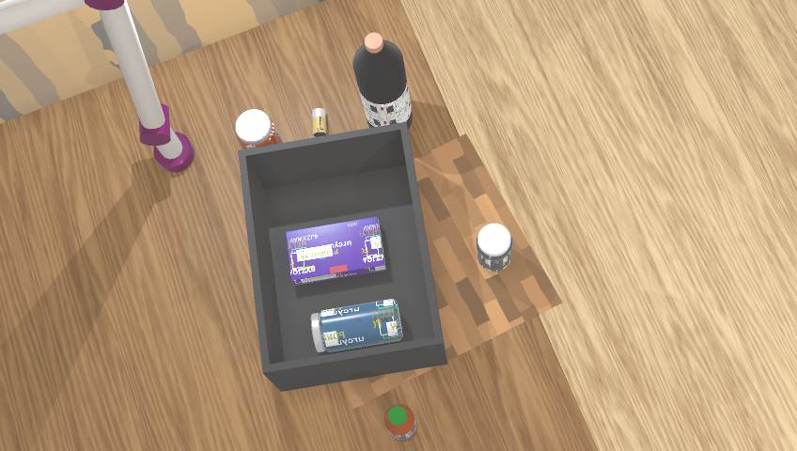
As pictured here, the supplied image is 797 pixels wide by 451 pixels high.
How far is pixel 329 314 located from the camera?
198.2 centimetres

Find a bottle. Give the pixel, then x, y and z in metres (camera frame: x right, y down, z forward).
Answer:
(400,422), at (0.004, 0.322, 1.854)

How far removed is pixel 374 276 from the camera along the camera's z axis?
6.785 feet

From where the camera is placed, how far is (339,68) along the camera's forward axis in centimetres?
221.3

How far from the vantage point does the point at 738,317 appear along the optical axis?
2.899 meters

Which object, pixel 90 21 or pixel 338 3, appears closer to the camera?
pixel 90 21

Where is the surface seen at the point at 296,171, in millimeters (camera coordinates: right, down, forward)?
(-187, -99, 2083)

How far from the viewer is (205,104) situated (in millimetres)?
2211

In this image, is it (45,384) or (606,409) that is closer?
(45,384)

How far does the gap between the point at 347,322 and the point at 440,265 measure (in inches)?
8.49

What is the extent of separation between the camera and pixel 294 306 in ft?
6.765

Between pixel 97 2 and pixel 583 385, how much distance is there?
1.726 m

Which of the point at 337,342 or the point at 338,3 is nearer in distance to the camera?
the point at 337,342

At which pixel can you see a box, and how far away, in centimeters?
(335, 251), 205.2 centimeters

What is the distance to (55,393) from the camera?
6.723 ft

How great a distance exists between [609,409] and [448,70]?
103.4cm

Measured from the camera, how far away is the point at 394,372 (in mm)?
2007

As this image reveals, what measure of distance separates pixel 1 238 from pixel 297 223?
0.569 meters

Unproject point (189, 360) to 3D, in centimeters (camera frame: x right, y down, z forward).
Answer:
(-37.8, 24.4, 204.9)
